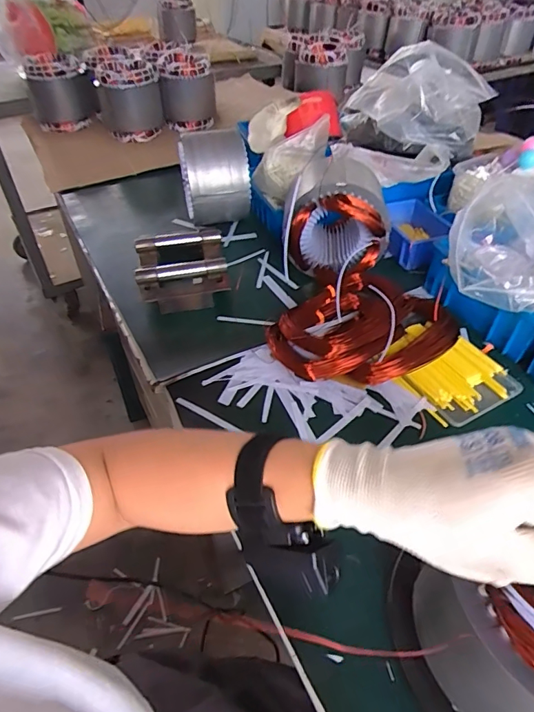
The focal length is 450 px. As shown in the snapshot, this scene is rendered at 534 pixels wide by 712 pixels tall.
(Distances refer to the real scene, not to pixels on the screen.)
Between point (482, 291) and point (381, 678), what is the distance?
42.5cm

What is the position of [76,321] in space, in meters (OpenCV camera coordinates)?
(-0.805, -0.144, 1.908)

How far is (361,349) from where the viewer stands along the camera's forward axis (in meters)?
0.573

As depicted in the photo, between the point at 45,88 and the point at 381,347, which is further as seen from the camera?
the point at 45,88

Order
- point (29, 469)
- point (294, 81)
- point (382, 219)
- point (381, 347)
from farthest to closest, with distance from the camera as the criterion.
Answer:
point (294, 81) → point (382, 219) → point (381, 347) → point (29, 469)

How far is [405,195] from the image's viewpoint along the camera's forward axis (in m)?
0.808

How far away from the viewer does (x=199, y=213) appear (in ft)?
2.692

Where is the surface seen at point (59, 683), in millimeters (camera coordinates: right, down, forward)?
(-127, 200, 280)

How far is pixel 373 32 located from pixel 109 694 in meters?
2.043

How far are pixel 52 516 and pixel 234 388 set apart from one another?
0.304m

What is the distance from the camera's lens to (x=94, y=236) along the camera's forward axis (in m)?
0.855

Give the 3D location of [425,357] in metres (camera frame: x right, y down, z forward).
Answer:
(0.203, 0.001, 0.582)

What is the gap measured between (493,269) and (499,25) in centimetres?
146.8

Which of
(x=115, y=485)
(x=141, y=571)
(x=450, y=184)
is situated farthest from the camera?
(x=141, y=571)

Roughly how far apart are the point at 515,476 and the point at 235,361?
16.68 inches

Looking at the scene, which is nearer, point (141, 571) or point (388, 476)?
point (388, 476)

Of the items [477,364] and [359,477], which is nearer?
[359,477]

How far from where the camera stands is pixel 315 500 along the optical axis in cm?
25.8

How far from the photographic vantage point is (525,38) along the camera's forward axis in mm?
1655

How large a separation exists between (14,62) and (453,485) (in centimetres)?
199.1

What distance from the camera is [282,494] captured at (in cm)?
27.7

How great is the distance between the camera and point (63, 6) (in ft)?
4.622

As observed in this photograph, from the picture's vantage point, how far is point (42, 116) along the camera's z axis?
135.1cm
